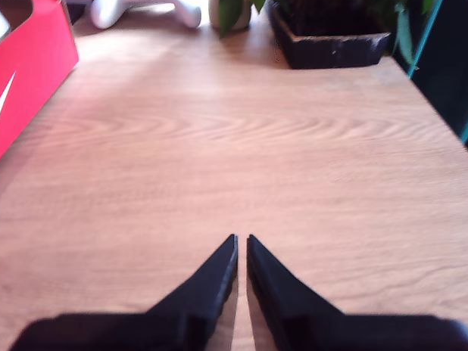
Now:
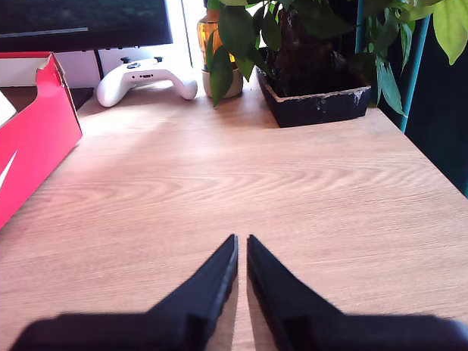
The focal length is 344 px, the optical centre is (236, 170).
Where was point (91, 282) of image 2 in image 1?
[106, 215]
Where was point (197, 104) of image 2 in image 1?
[201, 34]
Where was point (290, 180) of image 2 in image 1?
[303, 126]
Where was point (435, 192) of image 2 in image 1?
[445, 149]
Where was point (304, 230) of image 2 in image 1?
[318, 177]
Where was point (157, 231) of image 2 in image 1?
[170, 168]
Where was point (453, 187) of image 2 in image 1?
[461, 145]
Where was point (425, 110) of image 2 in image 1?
[430, 62]
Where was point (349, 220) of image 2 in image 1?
[361, 171]
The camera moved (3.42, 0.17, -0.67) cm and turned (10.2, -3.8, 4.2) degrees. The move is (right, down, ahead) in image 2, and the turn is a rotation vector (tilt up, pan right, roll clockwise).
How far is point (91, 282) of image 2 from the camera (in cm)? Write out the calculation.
Same point in image 1: (106, 215)
Lens distortion: small
Without the rotation = (106, 215) rotated by (-10.2, 3.8, -4.2) degrees = (133, 287)
Shift in x = 133 - 91 = 42 px
Pixels from centre = 133 - 236 = -103 px
Depth = (focal length · move right - pixels from centre · move ahead) / shift = (344 · 3.42 - (-103) · (-0.67)) / 42 = (1176.48 - 69.01) / 42 = 1107.47 / 42 = 26.4 cm
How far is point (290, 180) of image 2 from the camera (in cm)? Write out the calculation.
Same point in image 1: (303, 126)
Lens distortion: small
Without the rotation = (303, 126) rotated by (-10.2, 3.8, -4.2) degrees = (325, 182)
Shift in x = 325 - 290 = 35 px
Pixels from centre = 325 - 236 = 89 px
Depth = (focal length · move right - pixels from centre · move ahead) / shift = (344 · 3.42 - 89 · (-0.67)) / 35 = (1176.48 - (-59.63)) / 35 = 1236.11 / 35 = 35.3 cm
